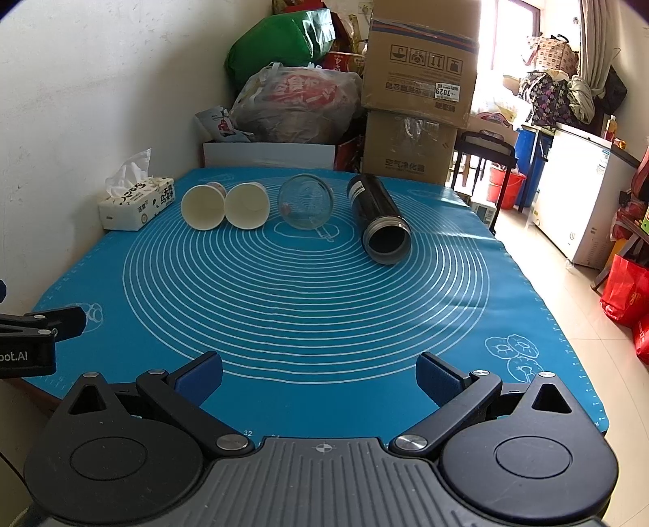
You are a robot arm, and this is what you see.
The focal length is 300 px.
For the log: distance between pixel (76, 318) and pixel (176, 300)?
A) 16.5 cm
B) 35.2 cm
A) 16.5 cm
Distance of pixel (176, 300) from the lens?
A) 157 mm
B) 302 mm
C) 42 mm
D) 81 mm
B) 302 mm
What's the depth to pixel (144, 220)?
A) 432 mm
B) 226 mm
A) 432 mm
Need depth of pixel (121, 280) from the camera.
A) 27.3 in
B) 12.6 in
B) 12.6 in
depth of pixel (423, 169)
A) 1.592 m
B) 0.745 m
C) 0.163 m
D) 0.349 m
B) 0.745 m
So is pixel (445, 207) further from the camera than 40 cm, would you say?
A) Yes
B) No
A) Yes
